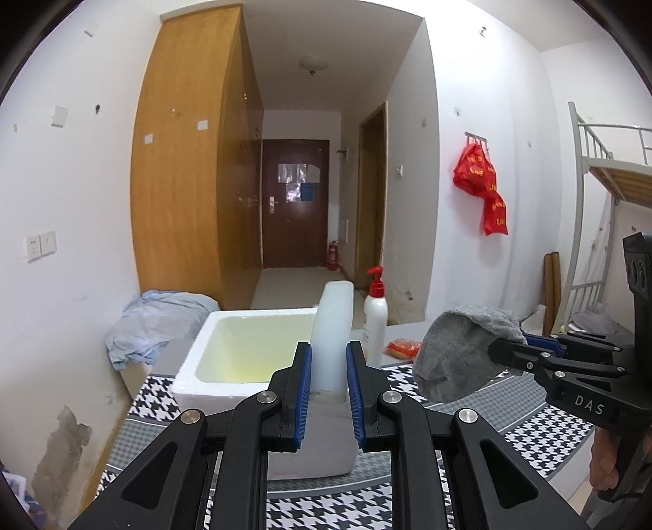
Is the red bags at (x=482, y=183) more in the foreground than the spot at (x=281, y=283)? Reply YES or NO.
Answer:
YES.
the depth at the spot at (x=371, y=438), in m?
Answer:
0.067 meters.
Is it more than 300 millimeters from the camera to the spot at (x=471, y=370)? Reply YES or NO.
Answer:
NO.
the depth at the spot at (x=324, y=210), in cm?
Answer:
382.9 centimeters.
